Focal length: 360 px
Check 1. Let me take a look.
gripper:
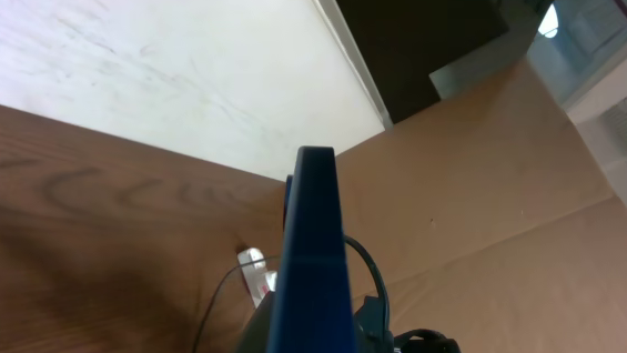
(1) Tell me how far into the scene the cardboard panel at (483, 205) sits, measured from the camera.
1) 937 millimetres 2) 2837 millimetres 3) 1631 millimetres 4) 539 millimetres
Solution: 1)
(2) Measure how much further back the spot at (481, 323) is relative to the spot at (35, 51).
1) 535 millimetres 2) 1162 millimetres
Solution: 1)
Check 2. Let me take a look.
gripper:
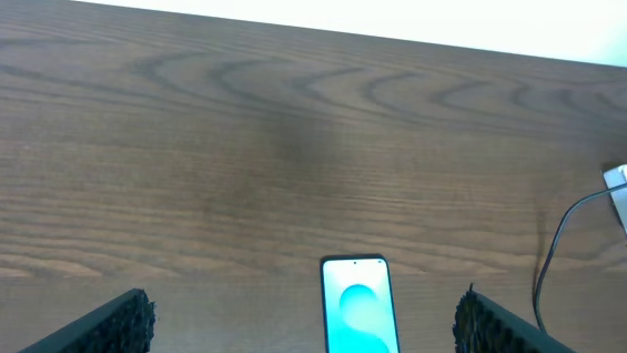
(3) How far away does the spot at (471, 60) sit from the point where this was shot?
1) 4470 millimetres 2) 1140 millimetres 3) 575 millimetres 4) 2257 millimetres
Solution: 3)
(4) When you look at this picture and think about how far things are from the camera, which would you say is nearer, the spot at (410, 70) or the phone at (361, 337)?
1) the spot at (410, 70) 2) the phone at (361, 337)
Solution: 2)
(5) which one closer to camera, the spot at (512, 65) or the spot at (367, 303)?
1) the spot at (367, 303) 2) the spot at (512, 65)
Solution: 1)
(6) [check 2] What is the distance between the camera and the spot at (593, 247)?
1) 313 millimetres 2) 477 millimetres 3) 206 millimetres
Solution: 2)
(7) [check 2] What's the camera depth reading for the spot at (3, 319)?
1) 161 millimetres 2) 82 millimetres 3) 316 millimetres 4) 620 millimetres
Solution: 3)
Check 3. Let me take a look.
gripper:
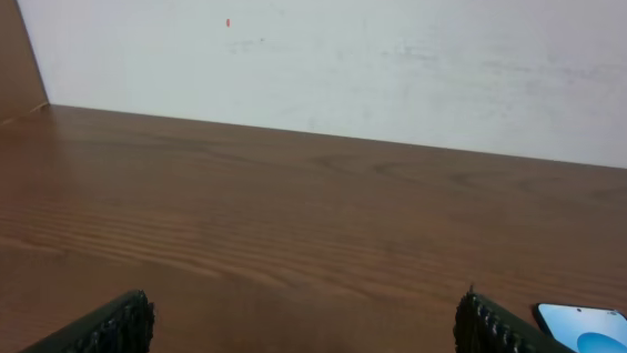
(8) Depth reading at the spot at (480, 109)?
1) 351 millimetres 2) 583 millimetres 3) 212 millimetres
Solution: 2)
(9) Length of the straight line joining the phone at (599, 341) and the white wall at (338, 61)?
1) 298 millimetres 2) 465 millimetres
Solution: 2)
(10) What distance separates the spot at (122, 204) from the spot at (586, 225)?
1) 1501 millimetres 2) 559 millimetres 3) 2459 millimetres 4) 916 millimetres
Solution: 2)
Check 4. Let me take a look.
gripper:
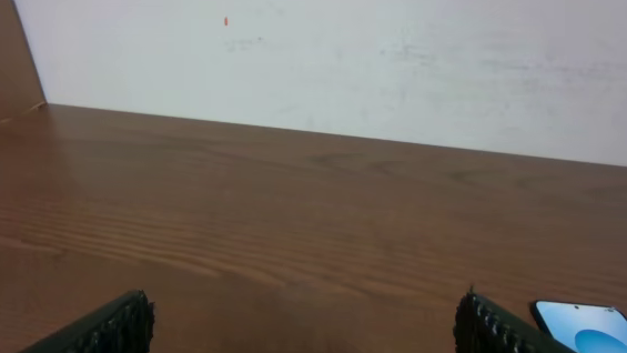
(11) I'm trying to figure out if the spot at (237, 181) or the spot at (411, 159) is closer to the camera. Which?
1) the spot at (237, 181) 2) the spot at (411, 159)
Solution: 1)
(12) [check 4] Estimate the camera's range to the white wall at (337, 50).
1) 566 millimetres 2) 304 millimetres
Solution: 1)
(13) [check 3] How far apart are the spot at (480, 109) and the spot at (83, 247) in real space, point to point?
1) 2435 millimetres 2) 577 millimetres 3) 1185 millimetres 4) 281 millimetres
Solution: 2)
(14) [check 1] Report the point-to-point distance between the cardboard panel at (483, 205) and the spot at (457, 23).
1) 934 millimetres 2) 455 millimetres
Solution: 2)
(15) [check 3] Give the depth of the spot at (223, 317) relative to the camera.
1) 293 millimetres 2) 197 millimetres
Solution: 1)
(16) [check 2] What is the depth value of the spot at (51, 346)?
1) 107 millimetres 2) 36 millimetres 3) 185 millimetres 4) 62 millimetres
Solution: 4)
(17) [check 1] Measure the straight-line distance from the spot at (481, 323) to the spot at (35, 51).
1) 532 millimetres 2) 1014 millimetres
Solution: 2)
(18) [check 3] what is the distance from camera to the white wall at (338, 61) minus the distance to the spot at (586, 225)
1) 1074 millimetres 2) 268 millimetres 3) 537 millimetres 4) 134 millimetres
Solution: 4)
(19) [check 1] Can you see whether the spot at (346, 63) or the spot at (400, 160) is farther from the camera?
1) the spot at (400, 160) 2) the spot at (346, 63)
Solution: 1)
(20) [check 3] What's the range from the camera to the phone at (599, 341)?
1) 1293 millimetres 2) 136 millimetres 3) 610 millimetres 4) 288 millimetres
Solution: 4)
